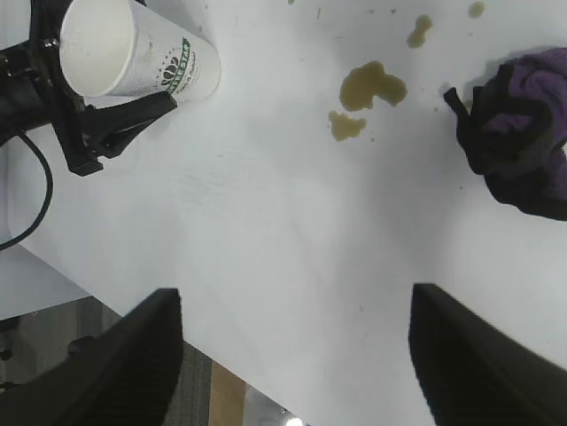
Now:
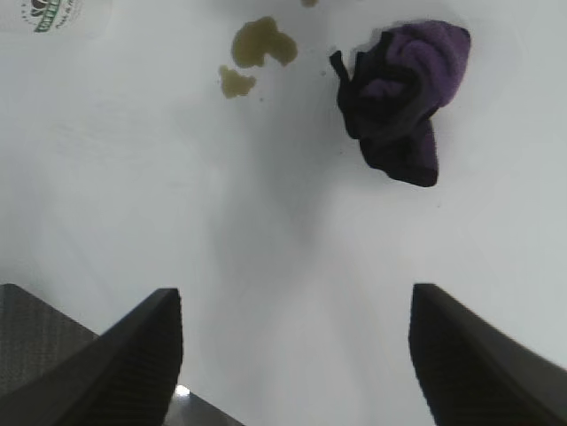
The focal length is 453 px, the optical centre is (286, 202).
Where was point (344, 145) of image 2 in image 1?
[464, 180]
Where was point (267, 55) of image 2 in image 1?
[375, 97]
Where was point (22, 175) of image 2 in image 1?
[155, 224]
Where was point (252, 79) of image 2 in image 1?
[362, 121]
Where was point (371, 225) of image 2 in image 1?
[501, 262]
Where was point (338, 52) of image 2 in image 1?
[453, 89]
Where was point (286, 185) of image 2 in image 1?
[403, 222]
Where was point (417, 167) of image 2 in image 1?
[553, 200]
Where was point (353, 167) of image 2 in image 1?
[476, 201]
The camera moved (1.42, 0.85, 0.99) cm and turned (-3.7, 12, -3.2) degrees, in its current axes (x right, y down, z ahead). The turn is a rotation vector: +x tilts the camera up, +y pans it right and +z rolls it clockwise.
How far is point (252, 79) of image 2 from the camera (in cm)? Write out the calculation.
Same point in image 1: (362, 121)
Lens distortion: small
Corrected for the turn = (362, 121) rotated by (3.7, -12, 3.2) degrees = (272, 93)
Shift in x = 272 − 252 = 20 px
Pixels from centre = 272 − 286 = -14 px
Depth = (focal length × move right − pixels from centre × move ahead) ÷ shift = (453 × 1.42 − (-14) × 0.99) ÷ 20 = (643.26 − (-13.86)) ÷ 20 = 657.12 ÷ 20 = 32.9 cm
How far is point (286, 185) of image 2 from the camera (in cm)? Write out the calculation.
Same point in image 1: (403, 222)
Lens distortion: small
Corrected for the turn = (403, 222) rotated by (3.7, -12, 3.2) degrees = (305, 196)
Shift in x = 305 − 286 = 19 px
Pixels from centre = 305 − 286 = 19 px
Depth = (focal length × move right − pixels from centre × move ahead) ÷ shift = (453 × 1.42 − 19 × 0.99) ÷ 19 = (643.26 − 18.81) ÷ 19 = 624.45 ÷ 19 = 32.9 cm
